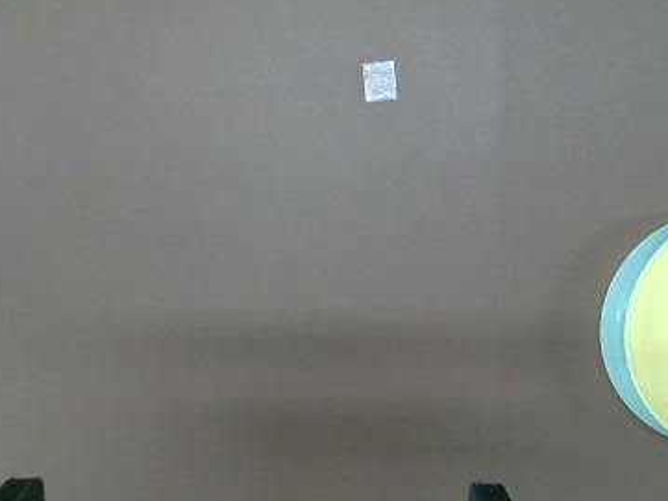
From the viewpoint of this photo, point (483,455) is 0.566 m away.
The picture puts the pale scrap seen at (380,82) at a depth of 0.537 m.
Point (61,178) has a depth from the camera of 0.556 m.
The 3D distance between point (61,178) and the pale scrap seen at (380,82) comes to 0.260 m.
